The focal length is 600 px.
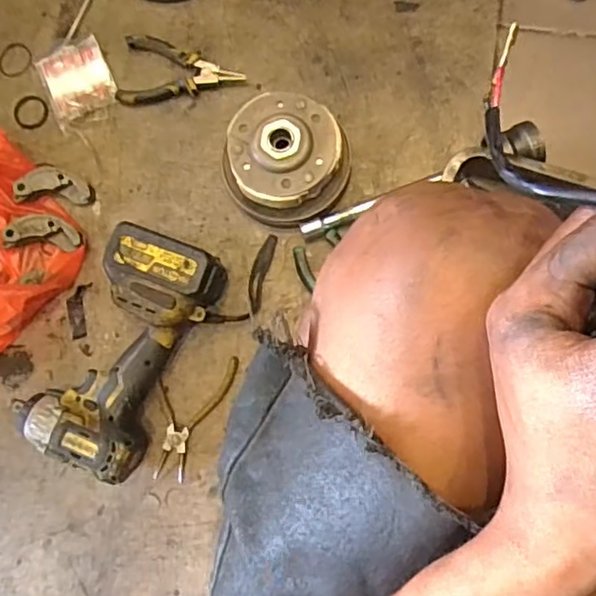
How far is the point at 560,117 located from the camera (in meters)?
0.703

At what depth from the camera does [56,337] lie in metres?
0.699

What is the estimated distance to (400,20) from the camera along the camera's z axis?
729 mm

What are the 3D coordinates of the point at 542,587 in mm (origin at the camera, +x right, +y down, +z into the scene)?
(79, 93, 193)

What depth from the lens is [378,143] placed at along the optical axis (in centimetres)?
70.4

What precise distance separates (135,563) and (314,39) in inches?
25.25

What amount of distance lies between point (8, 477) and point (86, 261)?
0.260 meters

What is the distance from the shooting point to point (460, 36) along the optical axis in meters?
0.719

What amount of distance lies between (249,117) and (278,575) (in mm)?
491

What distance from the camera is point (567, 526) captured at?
18.9cm

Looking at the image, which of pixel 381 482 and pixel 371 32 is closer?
pixel 381 482

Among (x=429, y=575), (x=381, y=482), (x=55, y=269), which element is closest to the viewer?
(x=429, y=575)

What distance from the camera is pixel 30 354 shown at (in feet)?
2.286

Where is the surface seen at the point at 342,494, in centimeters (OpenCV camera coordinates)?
(2.0, 8.5, 26.0)

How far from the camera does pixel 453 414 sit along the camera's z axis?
24.9 cm

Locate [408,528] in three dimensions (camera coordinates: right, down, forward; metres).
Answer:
(0.044, 0.093, 0.242)

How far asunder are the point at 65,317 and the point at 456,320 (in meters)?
0.567

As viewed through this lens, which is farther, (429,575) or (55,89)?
(55,89)

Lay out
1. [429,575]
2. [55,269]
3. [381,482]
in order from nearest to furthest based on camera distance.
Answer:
[429,575] < [381,482] < [55,269]

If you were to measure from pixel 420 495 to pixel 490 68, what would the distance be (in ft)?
2.004

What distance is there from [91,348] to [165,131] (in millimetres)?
278

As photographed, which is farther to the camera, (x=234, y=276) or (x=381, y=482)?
(x=234, y=276)

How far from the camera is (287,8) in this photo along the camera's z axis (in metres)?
0.748
